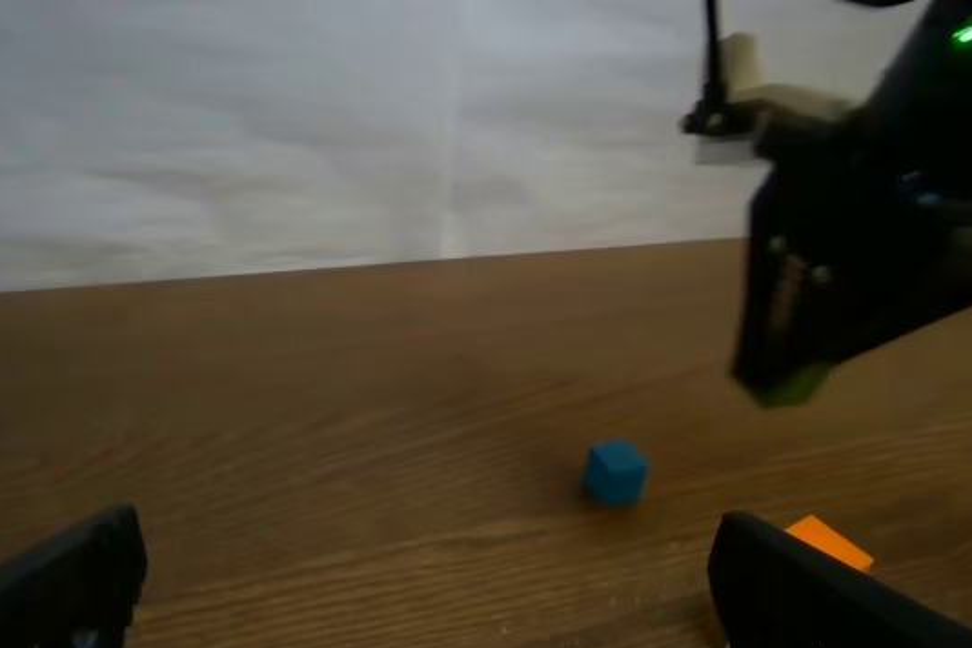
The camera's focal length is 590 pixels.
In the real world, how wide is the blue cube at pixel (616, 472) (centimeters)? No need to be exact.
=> 4
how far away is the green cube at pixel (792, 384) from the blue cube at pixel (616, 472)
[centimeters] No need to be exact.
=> 12
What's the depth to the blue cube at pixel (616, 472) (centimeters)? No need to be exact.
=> 35
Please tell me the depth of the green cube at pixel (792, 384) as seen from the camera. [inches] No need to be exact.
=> 10
